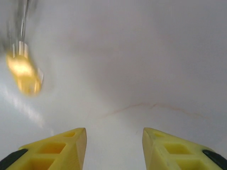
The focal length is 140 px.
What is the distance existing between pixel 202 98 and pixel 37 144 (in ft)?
0.769

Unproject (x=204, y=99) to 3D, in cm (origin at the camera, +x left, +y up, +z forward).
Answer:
(-14.5, -2.3, 22.0)

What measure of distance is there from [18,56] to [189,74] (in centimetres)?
21.8

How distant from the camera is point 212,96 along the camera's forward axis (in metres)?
0.223

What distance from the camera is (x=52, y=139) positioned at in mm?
74

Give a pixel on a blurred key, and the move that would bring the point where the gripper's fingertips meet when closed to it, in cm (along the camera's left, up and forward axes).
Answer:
[23,74], offset (9.5, 4.5, 5.1)

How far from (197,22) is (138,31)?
0.289ft

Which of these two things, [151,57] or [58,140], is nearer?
[58,140]

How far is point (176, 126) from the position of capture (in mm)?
217

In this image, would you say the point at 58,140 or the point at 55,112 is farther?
the point at 55,112

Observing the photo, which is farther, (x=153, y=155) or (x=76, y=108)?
(x=76, y=108)

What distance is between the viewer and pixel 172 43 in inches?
7.25

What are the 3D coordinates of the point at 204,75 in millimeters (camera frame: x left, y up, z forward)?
(-138, 15, 209)

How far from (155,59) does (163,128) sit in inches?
4.20

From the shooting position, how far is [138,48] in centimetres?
17.4

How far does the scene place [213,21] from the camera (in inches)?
7.60

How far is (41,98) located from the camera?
0.157 metres

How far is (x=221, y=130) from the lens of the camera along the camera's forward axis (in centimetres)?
24.5

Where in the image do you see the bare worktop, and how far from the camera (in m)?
(149,71), 0.184 m
